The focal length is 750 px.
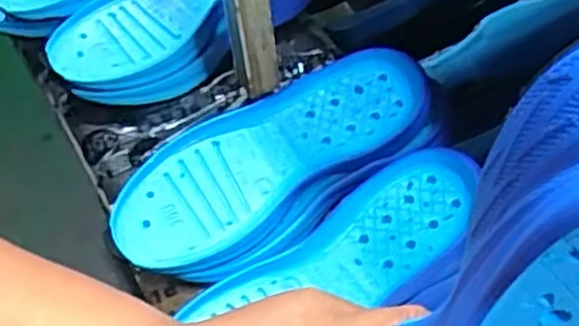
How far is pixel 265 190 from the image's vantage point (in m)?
0.533

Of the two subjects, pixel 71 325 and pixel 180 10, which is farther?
pixel 180 10

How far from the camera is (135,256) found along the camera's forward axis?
504 mm

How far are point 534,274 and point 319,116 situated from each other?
0.389 meters

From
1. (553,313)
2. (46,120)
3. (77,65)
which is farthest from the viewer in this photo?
(46,120)

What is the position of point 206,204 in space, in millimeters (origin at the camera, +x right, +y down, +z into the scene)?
(-59, 29, 532)

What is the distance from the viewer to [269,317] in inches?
10.48

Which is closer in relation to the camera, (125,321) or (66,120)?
(125,321)

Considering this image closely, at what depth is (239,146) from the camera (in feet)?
1.790

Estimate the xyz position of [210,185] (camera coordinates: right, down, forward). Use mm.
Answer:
(-57, 16, 538)

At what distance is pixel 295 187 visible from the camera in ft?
1.725

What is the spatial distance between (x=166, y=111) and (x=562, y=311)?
0.485 meters

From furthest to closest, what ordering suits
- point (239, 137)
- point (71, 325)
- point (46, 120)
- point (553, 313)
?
point (46, 120) > point (239, 137) > point (71, 325) > point (553, 313)

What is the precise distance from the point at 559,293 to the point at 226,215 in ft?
1.238

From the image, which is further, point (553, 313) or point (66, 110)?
point (66, 110)

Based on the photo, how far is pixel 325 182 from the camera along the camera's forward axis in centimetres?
53.0

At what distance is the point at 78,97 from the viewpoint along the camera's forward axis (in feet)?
2.034

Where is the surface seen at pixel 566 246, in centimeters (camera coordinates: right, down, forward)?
(5.7, 1.7, 15.4)

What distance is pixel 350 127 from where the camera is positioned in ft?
1.779

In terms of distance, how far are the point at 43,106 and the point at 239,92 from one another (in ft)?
3.262

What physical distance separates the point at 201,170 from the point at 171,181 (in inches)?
0.88

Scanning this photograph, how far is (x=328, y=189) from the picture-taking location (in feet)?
1.746

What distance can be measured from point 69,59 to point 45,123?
37.27 inches
